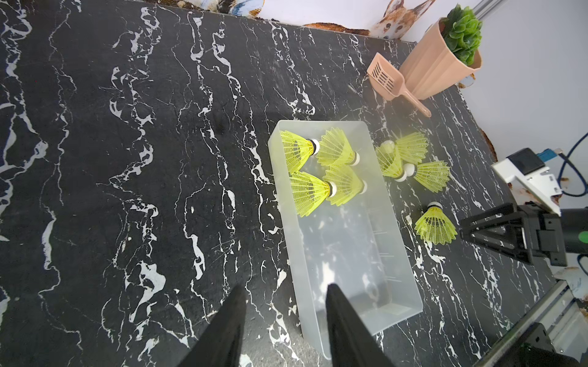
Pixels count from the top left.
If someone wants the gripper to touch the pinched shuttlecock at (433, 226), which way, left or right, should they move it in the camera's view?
Right
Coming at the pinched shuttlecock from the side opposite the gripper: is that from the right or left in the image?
Right
